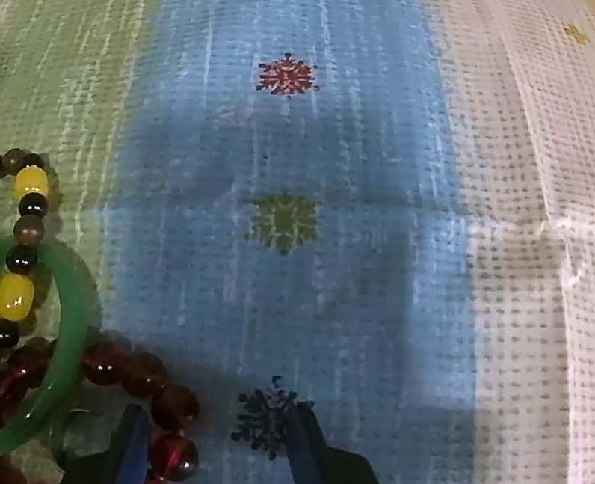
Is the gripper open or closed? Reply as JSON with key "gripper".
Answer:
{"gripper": "open"}
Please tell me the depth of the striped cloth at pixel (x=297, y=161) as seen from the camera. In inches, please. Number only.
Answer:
5.8
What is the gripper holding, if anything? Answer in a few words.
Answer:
Nothing visible
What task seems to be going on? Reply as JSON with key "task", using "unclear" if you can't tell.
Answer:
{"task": "unclear"}
